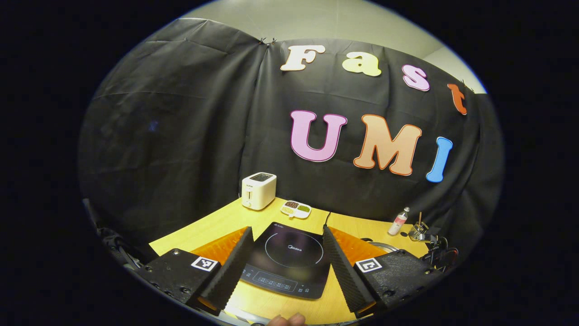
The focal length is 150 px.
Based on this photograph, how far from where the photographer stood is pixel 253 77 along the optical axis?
2.606 ft

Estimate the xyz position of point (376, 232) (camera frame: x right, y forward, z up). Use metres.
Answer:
(0.443, 0.571, -0.383)

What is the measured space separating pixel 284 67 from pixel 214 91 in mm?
492

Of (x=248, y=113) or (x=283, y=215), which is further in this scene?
(x=248, y=113)

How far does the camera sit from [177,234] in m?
0.344

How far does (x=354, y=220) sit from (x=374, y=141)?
492 millimetres

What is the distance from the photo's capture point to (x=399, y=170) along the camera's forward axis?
23.70 inches

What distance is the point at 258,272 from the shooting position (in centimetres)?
26.9

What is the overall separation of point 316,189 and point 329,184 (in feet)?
0.246

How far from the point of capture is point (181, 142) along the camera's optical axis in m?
0.563

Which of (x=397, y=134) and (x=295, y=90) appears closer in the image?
(x=397, y=134)

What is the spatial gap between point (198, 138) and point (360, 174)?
875 millimetres

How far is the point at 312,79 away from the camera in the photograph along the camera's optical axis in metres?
0.686

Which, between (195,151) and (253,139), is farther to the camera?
(253,139)

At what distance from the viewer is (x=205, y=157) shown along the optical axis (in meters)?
0.702

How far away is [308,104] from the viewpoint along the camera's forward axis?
72.4 cm

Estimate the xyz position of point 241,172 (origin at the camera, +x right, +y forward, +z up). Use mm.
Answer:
(-328, 933, -44)

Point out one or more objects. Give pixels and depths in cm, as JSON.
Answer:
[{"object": "cooktop", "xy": [290, 258], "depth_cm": 34.5}]
